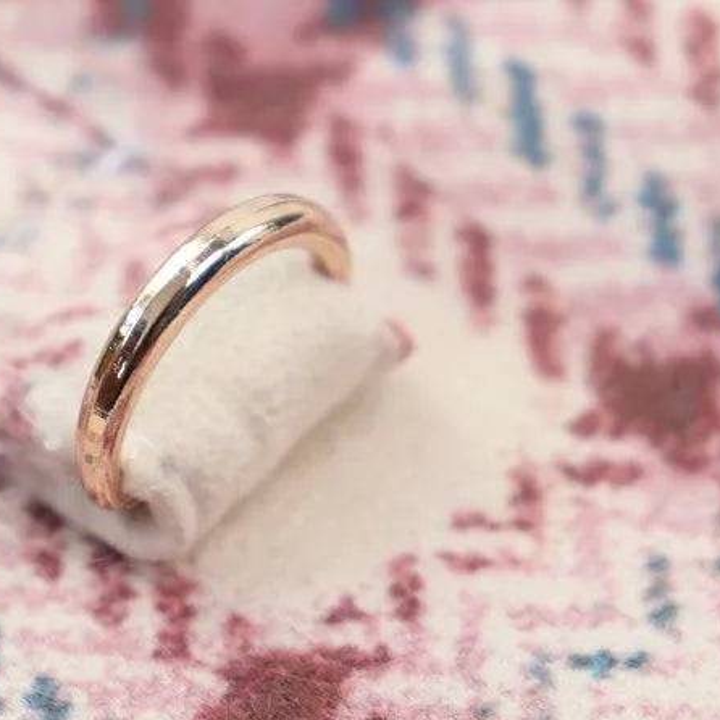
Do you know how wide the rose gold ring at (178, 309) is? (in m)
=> approximately 0.003 metres
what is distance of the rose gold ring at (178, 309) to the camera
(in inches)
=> approximately 4.3 inches
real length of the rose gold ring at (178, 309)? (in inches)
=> approximately 0.7 inches
